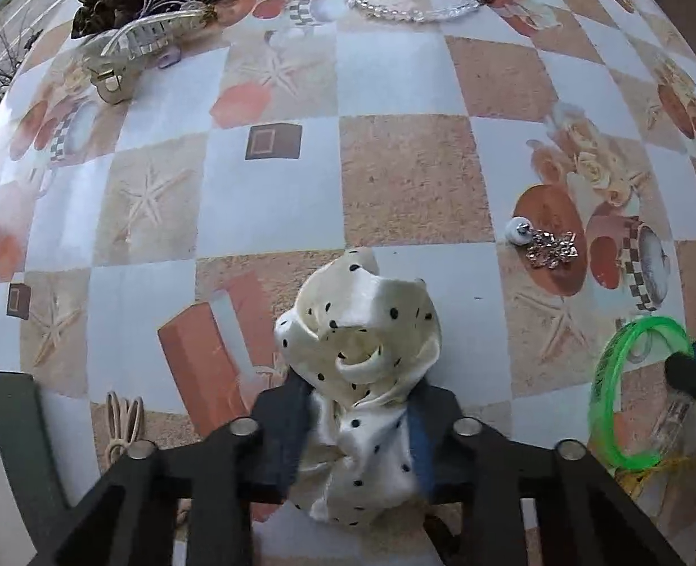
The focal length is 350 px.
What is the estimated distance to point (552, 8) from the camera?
0.569ft

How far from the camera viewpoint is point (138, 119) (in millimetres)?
155

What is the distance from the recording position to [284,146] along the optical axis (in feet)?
0.487

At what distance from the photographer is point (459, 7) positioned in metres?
0.169

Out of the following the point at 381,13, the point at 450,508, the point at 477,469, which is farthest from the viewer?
the point at 381,13

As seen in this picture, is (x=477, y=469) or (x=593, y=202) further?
(x=593, y=202)

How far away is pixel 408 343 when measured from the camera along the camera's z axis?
0.320 ft

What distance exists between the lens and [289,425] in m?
0.084

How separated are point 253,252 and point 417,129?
0.305 ft

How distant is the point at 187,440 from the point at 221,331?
0.165ft

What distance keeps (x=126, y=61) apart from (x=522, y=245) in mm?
241

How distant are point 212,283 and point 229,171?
5.2cm

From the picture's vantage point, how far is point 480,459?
2.59 inches

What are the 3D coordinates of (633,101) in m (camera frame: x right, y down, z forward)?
(0.199, -0.125, 0.155)

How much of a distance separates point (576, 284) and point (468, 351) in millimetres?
62

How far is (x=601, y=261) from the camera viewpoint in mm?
136

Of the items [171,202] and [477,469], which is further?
[171,202]

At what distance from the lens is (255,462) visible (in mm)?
71

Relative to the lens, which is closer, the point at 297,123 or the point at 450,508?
the point at 450,508

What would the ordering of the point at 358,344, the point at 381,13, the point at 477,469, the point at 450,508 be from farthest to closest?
the point at 381,13, the point at 450,508, the point at 358,344, the point at 477,469

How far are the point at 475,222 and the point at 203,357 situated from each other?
127 mm

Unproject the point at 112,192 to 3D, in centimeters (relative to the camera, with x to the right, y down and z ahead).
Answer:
(-12.4, -4.6, 14.7)

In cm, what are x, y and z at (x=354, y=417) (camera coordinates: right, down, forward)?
(0.2, 3.8, 9.4)
